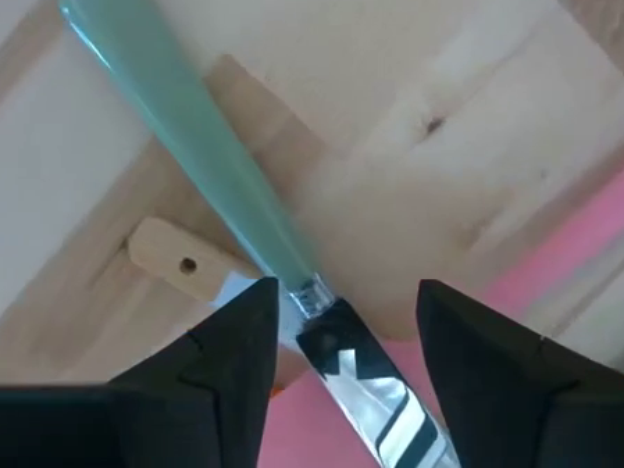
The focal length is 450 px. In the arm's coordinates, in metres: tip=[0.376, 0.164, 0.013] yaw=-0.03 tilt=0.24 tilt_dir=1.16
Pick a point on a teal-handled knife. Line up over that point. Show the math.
Teal-handled knife: pixel (196, 134)
Going straight down, the gripper lands at: (338, 274)
Offset right in the image ≈ -0.038 m
Offset up in the image ≈ 0.040 m
Image right, in the arm's axes = (cos(yaw), sin(yaw)) = (cos(-0.03), sin(-0.03)) = (1.000, -0.030)
Image up, in the arm's axes = (-sin(yaw), cos(yaw)) = (0.030, 1.000)
Move = offset right × image right + offset up × image up = -0.038 × (1.000, -0.030) + 0.040 × (0.030, 1.000) = (-0.037, 0.041) m
Target = tip + move = (0.376, 0.164) + (-0.037, 0.041) = (0.339, 0.205) m
Length of the move = √((-0.037)² + 0.041²) = 0.055 m
Lined up before moving (within 0.02 m)? 0.055 ≥ 0.02, so no
